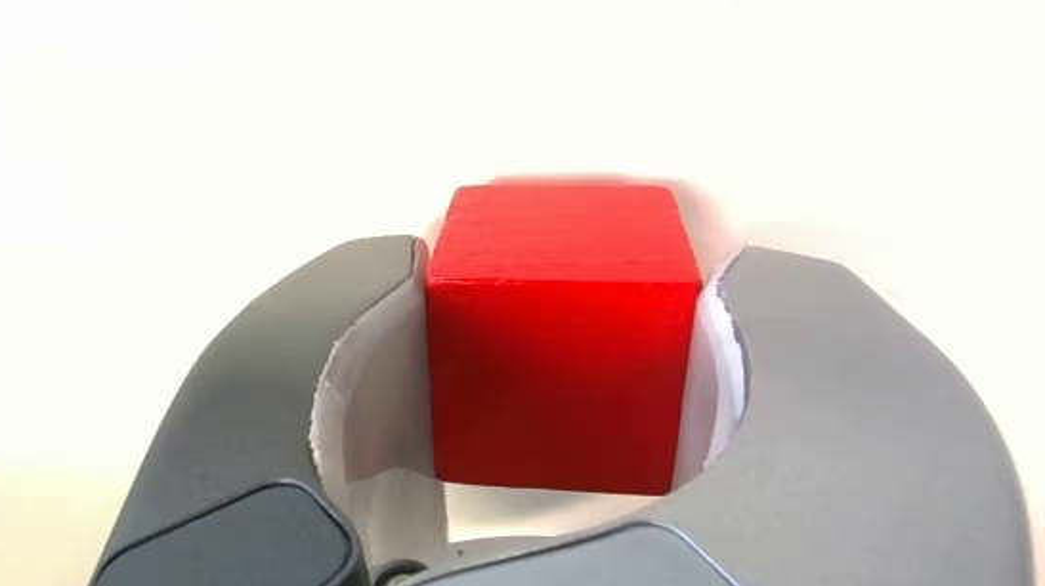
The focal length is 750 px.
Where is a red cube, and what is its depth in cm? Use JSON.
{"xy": [562, 285], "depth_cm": 10.5}
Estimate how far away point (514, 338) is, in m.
0.110
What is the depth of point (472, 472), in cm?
12.3
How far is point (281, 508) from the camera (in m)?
0.071
